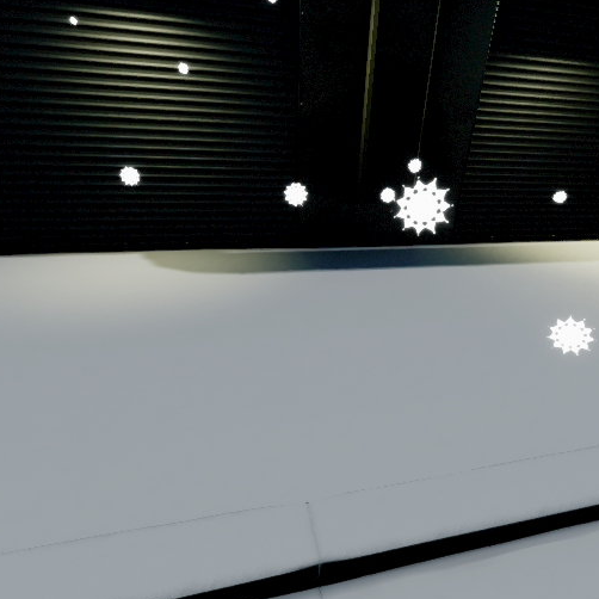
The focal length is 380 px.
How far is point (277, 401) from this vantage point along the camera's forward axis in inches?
116

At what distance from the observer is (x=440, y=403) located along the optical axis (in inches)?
114

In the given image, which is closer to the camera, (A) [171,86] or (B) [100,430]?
(B) [100,430]

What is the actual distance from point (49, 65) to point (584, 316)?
7.74m

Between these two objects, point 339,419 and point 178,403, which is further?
point 178,403

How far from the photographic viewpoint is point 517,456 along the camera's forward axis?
7.89 ft

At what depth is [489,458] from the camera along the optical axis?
238 cm

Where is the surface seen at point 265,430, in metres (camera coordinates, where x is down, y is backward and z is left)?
(0.92, -2.65, 0.23)

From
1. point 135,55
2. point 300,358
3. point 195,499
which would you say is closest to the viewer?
point 195,499

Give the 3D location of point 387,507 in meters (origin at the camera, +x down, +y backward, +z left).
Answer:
(1.17, -2.04, -0.50)

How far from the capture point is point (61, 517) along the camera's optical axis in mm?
2080

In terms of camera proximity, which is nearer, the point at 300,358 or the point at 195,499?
the point at 195,499

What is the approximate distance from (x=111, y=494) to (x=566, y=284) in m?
6.07

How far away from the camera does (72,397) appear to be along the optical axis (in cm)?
297

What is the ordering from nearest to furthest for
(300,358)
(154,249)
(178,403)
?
(178,403), (300,358), (154,249)

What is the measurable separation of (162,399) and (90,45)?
5.32m

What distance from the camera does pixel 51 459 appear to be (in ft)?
7.99

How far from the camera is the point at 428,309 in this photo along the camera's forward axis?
4490mm

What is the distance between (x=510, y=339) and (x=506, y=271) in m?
2.48

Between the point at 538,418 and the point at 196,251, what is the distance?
5.35m

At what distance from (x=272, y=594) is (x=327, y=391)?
4.72 feet

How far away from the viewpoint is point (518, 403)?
2.88 meters

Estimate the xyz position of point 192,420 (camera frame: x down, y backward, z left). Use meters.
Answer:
(0.87, -2.73, 0.74)
